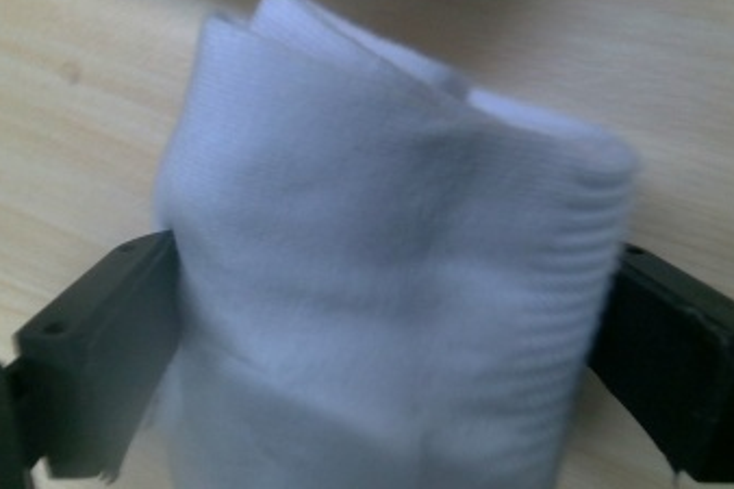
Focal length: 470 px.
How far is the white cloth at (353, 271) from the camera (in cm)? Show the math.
Actual size ≈ 8.9 cm
Endpoints: (156, 216), (591, 338)
Apparent size = √((591 − 156)² + (338 − 216)²) = 452 px
Distance from the camera = focal length × actual size / apparent size = 470 × 8.9 / 452 = 9.3 cm
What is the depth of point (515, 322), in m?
0.09
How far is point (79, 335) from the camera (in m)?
0.06
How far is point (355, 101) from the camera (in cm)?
8.7
